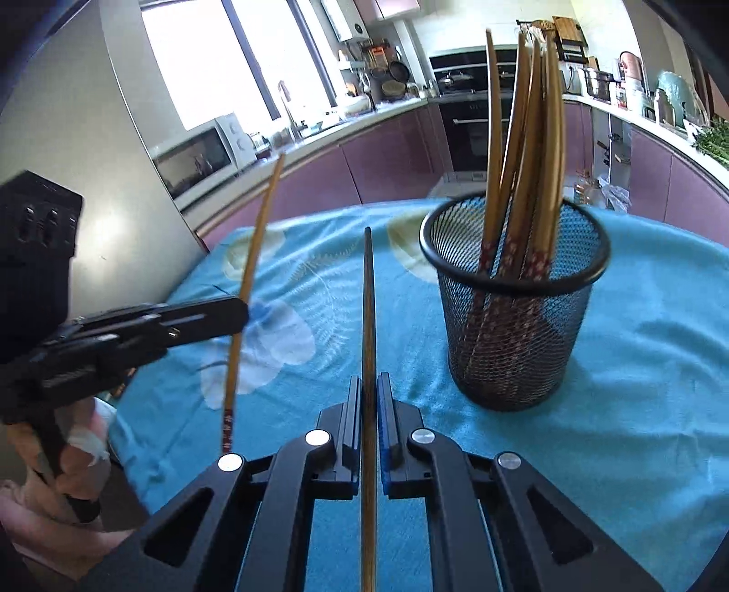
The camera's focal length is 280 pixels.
**Question:** Report the depth value at the cup located at (515,319). Reply in plain English.
**Answer:** The depth is 0.094 m.

**Question:** From the camera, how far is point (575,185)? Reply in plain English.
**Answer:** Looks like 1.208 m.

**Question:** Find the difference in distance from the camera, point (454,185) versus point (594,367). Reply in plain English.
**Answer:** By about 1.947 m.

**Question:** Who's farther from the camera here, point (290,182) or point (352,150)? Reply in plain English.
**Answer:** Point (352,150) is further away.

**Question:** Tell me how far into the scene point (143,301) sits, measured from the camera. Reply in plain English.
**Answer:** Close to 0.405 m.

